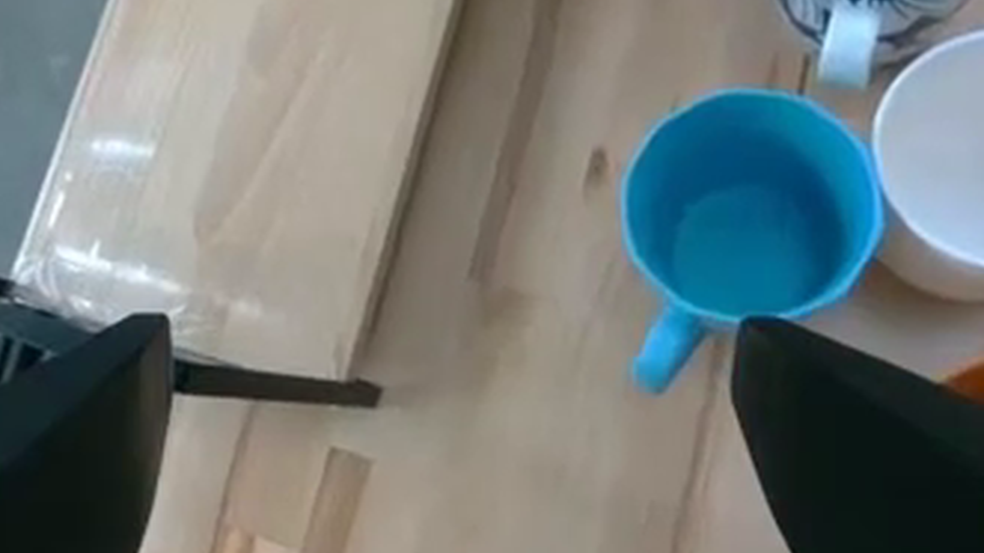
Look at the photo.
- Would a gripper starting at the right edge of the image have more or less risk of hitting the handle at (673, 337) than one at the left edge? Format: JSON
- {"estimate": "more"}
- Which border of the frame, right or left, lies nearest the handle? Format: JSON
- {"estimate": "right"}
